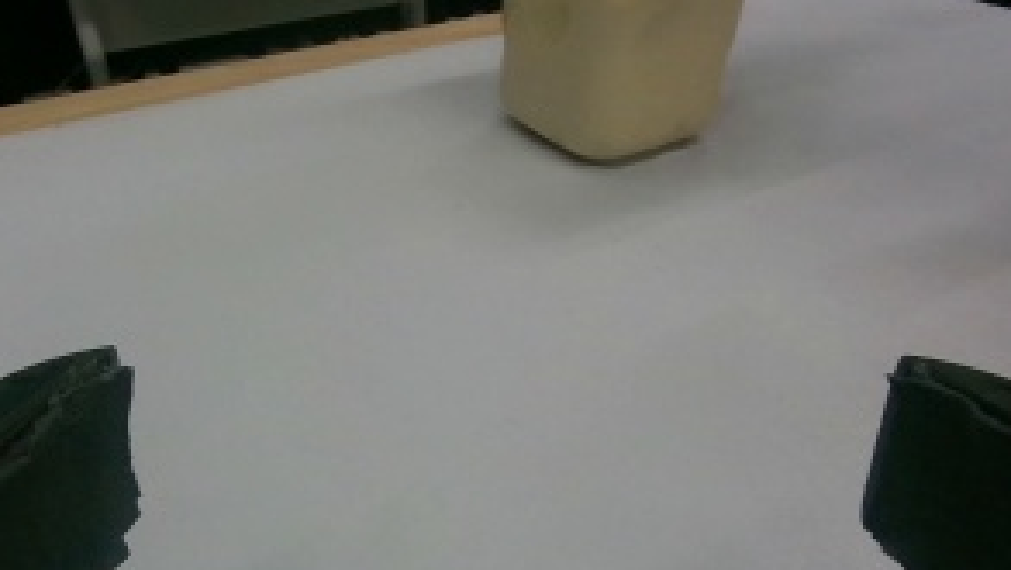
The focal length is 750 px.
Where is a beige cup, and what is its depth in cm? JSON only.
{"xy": [629, 32], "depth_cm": 29.2}
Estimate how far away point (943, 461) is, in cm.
7.7
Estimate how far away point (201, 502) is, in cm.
19.3
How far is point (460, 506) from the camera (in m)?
0.192
